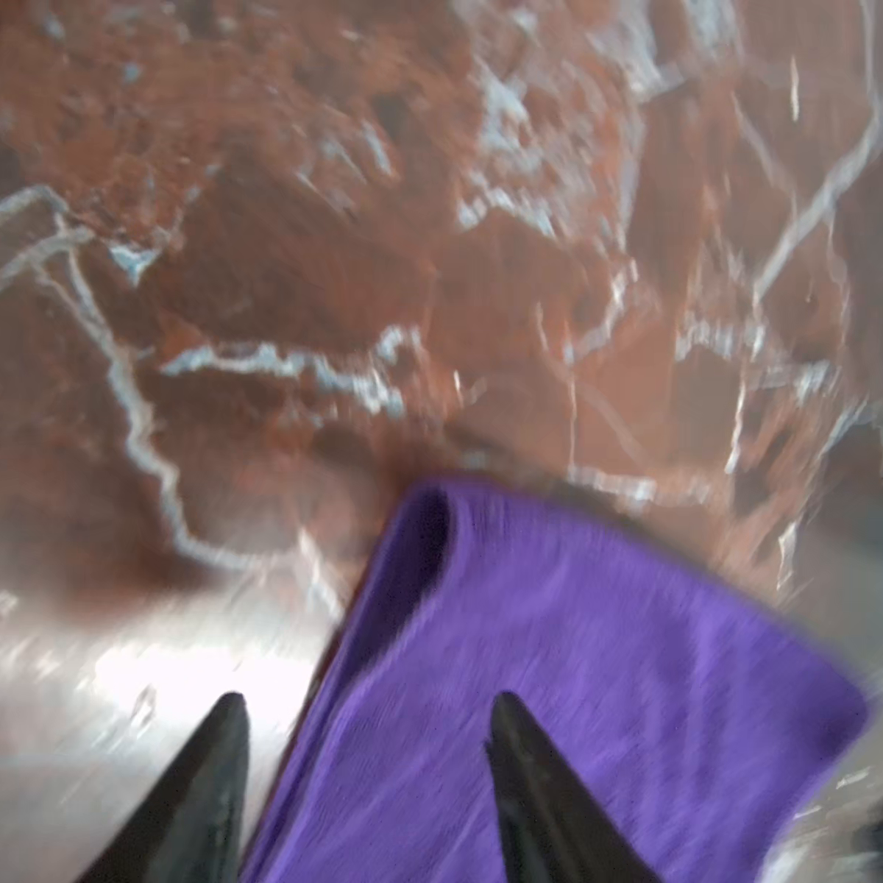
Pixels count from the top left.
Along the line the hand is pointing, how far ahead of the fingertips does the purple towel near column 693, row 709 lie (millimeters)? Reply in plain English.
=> The purple towel is 74 mm ahead.
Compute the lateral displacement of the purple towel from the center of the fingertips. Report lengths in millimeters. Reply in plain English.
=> 136 mm right, more or less.
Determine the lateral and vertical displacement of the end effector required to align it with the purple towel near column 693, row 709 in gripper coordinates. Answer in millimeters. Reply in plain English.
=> The gripper should go 136 mm right and 98 mm down.
